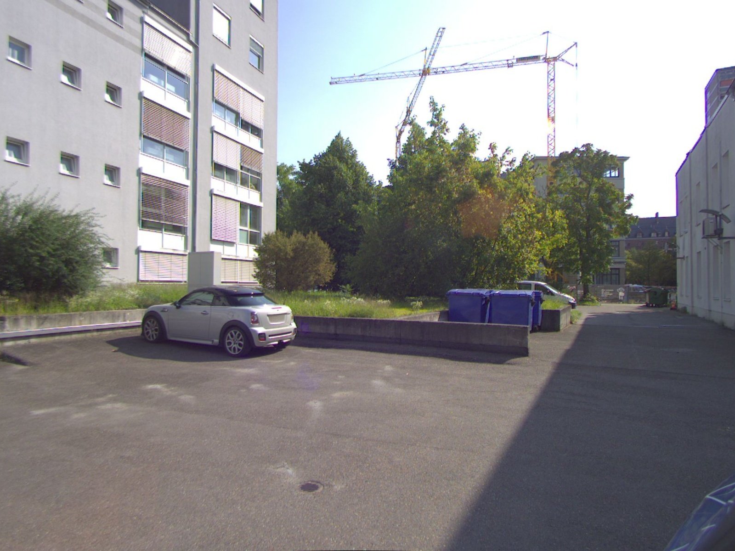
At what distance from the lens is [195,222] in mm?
21325

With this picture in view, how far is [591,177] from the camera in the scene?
43.9 m

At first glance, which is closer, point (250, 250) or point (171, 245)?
point (171, 245)

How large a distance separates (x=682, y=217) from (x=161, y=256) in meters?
31.6

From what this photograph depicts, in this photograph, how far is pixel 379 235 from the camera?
1941 centimetres

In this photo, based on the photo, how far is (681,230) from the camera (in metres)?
30.8

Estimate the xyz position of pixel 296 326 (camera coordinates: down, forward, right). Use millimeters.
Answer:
(1085, 10152, -1605)

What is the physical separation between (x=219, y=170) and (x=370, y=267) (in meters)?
10.7

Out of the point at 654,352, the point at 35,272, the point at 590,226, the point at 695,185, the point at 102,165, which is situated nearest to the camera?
the point at 35,272

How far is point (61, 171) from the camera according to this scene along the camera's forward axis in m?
15.3

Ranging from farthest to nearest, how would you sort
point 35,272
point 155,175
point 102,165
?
point 155,175, point 102,165, point 35,272

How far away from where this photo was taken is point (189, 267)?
45.4 ft

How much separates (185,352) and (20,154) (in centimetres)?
1046

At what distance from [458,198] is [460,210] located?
2.61 feet

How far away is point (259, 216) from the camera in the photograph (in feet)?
86.7

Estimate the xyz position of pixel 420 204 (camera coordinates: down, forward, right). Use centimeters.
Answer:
(-302, 2022, 231)

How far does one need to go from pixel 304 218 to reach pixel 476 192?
67.5 ft

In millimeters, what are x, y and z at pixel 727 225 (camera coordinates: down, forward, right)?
(-2004, 19187, 14828)

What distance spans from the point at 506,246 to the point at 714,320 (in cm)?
990

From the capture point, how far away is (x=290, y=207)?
125ft

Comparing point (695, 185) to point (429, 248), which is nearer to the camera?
point (429, 248)

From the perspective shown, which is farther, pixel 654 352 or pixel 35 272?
pixel 654 352

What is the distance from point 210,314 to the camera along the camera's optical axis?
9.47 metres
